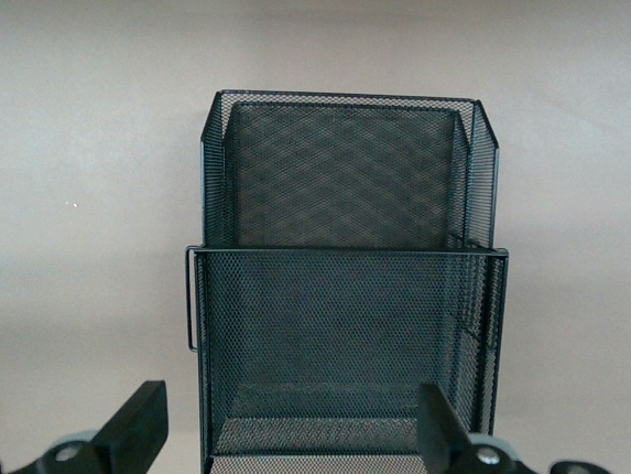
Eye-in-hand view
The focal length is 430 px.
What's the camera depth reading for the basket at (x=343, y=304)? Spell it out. forty-eight centimetres
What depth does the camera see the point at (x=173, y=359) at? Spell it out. fifty centimetres
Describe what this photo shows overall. Dark wire mesh basket sections sit one above the other against a plain, pale surface. They look empty, and parts of a black gripper show along the bottom edge.
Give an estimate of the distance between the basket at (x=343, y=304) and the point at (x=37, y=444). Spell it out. forty centimetres
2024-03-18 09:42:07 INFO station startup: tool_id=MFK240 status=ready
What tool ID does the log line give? MFK240
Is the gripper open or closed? It is open.
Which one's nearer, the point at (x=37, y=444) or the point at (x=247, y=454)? the point at (x=247, y=454)
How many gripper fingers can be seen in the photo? Two gripper fingers can be seen.
